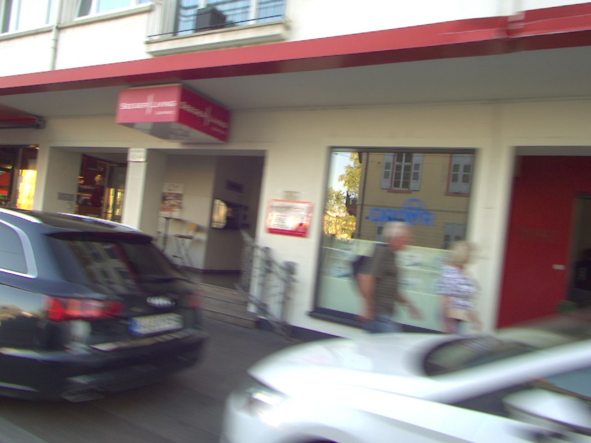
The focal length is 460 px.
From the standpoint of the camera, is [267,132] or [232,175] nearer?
[267,132]

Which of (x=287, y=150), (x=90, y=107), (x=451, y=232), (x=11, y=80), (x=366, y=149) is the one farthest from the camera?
(x=451, y=232)

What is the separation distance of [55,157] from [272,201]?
19.0 ft

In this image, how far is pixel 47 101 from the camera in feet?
27.3

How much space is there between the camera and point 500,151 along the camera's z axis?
18.8 feet

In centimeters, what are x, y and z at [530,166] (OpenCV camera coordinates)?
(359, -80, 732)

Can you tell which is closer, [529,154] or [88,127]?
[529,154]

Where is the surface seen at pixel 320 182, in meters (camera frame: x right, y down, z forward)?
(0.34, -0.54, 6.72)

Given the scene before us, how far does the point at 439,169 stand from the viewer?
1112cm

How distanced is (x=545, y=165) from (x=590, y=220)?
25.8ft

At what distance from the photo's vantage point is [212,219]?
10.1m

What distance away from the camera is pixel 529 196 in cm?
729

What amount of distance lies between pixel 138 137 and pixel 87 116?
1490 mm

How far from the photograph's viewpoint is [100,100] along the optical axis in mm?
7851

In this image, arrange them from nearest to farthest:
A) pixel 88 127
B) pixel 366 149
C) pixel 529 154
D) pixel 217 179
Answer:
pixel 529 154
pixel 366 149
pixel 88 127
pixel 217 179

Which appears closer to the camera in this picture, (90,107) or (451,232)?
(90,107)

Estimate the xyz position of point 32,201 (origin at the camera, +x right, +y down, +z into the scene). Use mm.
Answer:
(-5818, -423, 9789)

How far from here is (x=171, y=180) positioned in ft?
35.1

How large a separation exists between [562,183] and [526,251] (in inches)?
42.7

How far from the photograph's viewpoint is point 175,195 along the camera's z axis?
1057 centimetres

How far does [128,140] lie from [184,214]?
7.61 ft

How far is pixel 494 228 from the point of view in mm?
5674

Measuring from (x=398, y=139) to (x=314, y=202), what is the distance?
1426 mm
